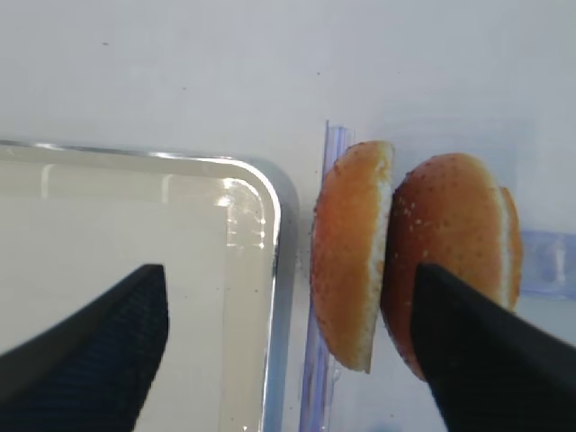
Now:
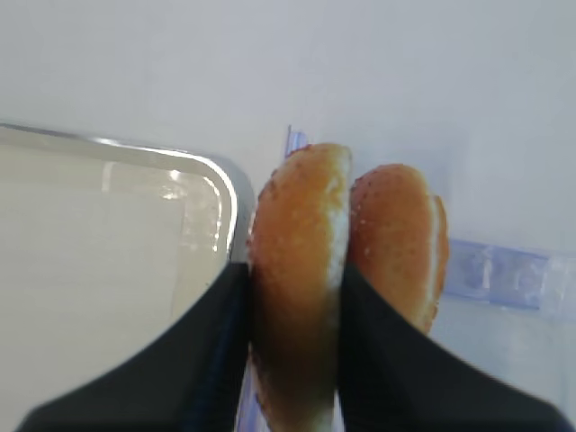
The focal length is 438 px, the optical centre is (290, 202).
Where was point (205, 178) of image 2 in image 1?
[246, 183]
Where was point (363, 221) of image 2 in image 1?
[418, 221]
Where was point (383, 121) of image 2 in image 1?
[432, 105]
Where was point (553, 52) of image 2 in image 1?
out of view
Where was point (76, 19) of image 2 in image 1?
[107, 32]
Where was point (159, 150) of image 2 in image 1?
[197, 158]
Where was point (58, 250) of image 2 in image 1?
[107, 265]
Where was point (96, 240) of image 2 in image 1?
[144, 253]
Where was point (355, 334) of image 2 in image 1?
on the gripper
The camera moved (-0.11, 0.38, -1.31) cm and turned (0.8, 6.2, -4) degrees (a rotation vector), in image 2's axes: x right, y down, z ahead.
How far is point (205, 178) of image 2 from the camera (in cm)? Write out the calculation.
Match in image 1: (246, 183)
Lens distortion: small
With the camera's turn undone = (246, 183) rotated by (-0.8, -6.2, 4) degrees = (199, 184)
Disparity in x = 199 − 205 = -6 px, too small to triangulate
Depth ≈ 25.5 cm
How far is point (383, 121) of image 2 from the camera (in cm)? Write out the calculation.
Match in image 1: (432, 105)
Lens distortion: small
With the camera's turn undone = (432, 105) rotated by (-0.8, -6.2, 4) degrees = (387, 122)
Disparity in x = 387 − 383 = 4 px, too small to triangulate
Depth ≈ 25.9 cm
